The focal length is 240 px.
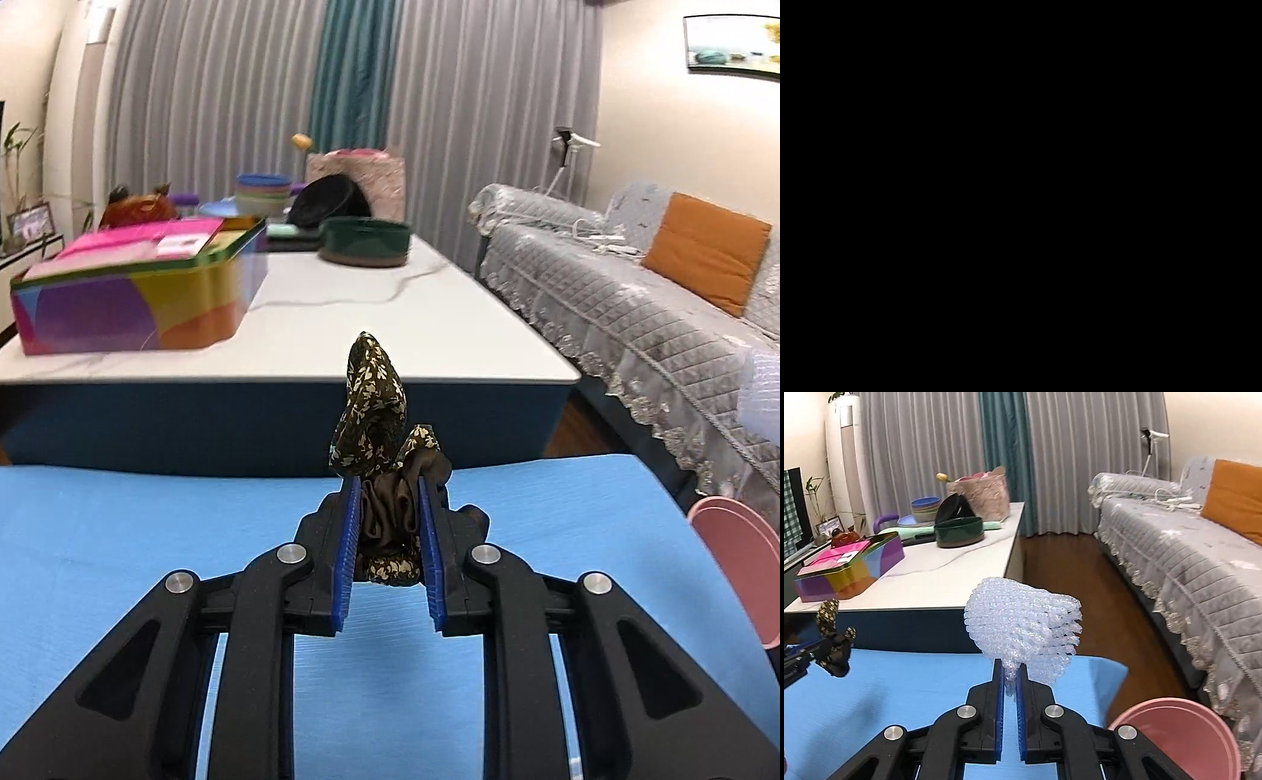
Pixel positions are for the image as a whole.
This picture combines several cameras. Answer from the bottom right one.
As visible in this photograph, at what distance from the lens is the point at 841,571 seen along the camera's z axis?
0.36 metres

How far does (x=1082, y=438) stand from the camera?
1.73 metres

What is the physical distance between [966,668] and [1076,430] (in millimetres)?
2090

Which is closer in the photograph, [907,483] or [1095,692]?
[1095,692]

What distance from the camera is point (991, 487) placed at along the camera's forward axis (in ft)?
2.61

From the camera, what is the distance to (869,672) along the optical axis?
0.33 m

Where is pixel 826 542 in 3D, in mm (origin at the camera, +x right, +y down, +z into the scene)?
(-1449, -371, 1295)

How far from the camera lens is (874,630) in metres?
0.37

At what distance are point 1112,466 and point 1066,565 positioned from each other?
1158mm

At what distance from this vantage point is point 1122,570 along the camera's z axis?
1.18 m

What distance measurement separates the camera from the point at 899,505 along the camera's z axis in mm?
2009

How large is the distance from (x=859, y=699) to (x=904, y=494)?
7.166 ft

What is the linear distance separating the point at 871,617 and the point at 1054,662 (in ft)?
1.17

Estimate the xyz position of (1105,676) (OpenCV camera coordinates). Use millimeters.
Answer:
(152, 159, 387)

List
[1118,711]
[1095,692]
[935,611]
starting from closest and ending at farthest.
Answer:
1. [1095,692]
2. [935,611]
3. [1118,711]

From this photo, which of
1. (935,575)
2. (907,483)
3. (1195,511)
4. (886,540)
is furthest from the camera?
(907,483)

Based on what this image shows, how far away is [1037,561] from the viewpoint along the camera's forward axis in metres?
1.58

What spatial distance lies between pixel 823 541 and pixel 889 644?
5.227 ft

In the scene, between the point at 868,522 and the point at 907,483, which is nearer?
the point at 868,522

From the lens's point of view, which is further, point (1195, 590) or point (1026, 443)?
point (1026, 443)

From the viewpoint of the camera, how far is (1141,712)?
0.965ft

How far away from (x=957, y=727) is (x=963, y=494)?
2.789ft

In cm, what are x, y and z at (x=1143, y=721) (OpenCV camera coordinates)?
(20.1, 21.3, 30.0)
